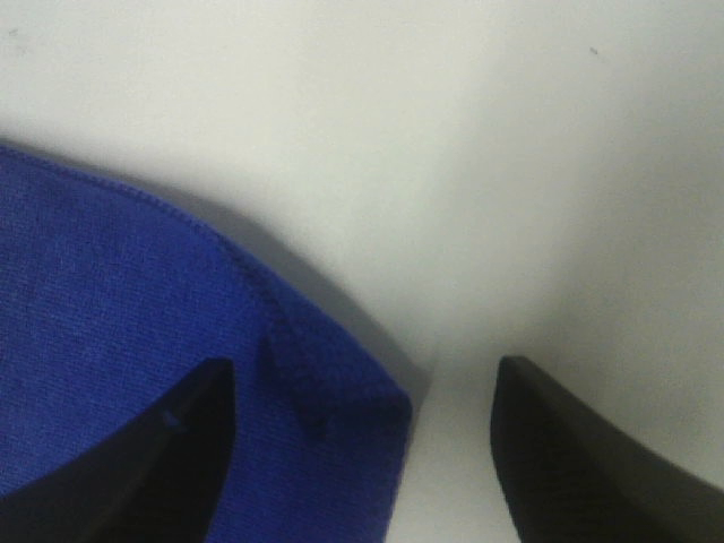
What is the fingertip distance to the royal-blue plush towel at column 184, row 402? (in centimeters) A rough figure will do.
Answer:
Roughly 4 centimetres.
